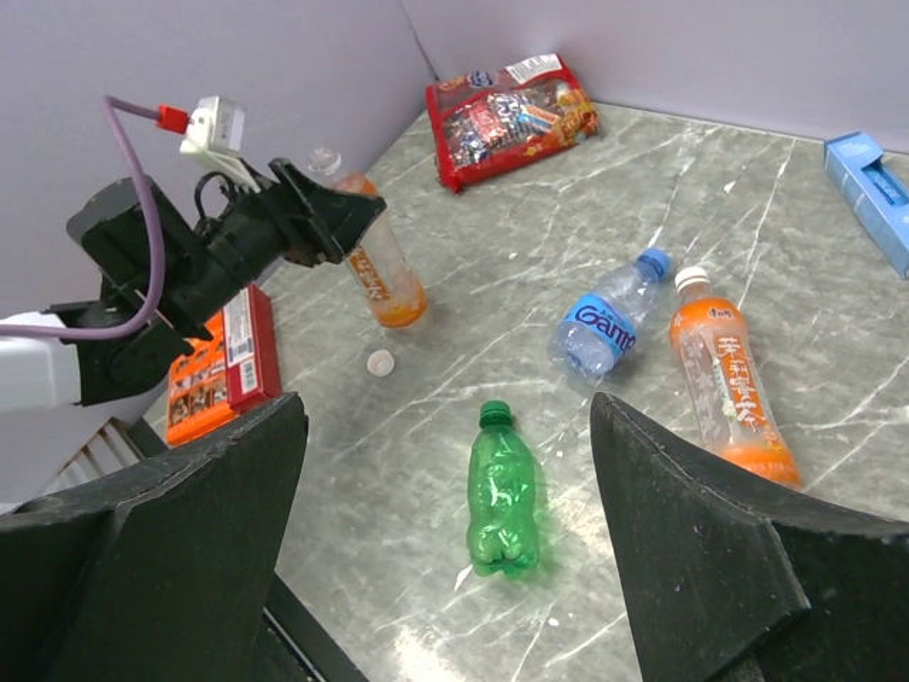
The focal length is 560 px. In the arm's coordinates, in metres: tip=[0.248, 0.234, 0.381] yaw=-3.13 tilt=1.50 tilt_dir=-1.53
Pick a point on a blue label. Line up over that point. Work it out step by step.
Blue label: at (591, 311)
Where the gripper would land: (627, 621)
Error right in the image: about 0.015 m (measured parallel to the ground, though from here the point appears left of the landing spot)
Error up in the image: about 0.244 m
Image right, in the arm's axes = (cos(yaw), sin(yaw)) = (cos(-3.13), sin(-3.13)) = (-1.000, -0.012)
Image up, in the arm's axes = (-sin(yaw), cos(yaw)) = (0.012, -1.000)
Move = error right * image right + error up * image up = 0.015 * (-1.000, -0.012) + 0.244 * (0.012, -1.000) = (-0.012, -0.244) m
Goal = tip + move = (0.248, 0.234) + (-0.012, -0.244) = (0.236, -0.010) m
Distance to move = sqrt((-0.012)^2 + (-0.244)^2) = 0.244 m
Lined up already (within 0.02 m)? 0.244 >= 0.02, so no
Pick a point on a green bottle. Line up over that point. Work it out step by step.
Green bottle: at (503, 536)
Where the gripper would land: (627, 621)
Error right in the image: about -0.079 m
Error up in the image: about 0.056 m
Image right, in the arm's axes = (cos(yaw), sin(yaw)) = (cos(-3.13), sin(-3.13)) = (-1.000, -0.012)
Image up, in the arm's axes = (-sin(yaw), cos(yaw)) = (0.012, -1.000)
Move = error right * image right + error up * image up = -0.079 * (-1.000, -0.012) + 0.056 * (0.012, -1.000) = (0.080, -0.055) m
Goal = tip + move = (0.248, 0.234) + (0.080, -0.055) = (0.328, 0.179) m
Distance to move = sqrt(0.080^2 + (-0.055)^2) = 0.097 m
Lined up already (within 0.02 m)? 0.097 >= 0.02, so no
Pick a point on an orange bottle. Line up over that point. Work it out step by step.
Orange bottle: at (708, 330)
Where the gripper would land: (627, 621)
Error right in the image: about 0.107 m
Error up in the image: about 0.208 m
Image right, in the arm's axes = (cos(yaw), sin(yaw)) = (cos(-3.13), sin(-3.13)) = (-1.000, -0.012)
Image up, in the arm's axes = (-sin(yaw), cos(yaw)) = (0.012, -1.000)
Move = error right * image right + error up * image up = 0.107 * (-1.000, -0.012) + 0.208 * (0.012, -1.000) = (-0.105, -0.209) m
Goal = tip + move = (0.248, 0.234) + (-0.105, -0.209) = (0.143, 0.025) m
Distance to move = sqrt((-0.105)^2 + (-0.209)^2) = 0.234 m
Lined up already (within 0.02 m)? 0.234 >= 0.02, so no
